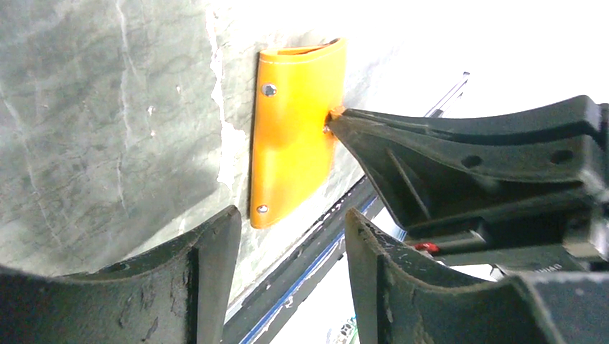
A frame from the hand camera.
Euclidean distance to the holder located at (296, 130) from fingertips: 0.046 metres
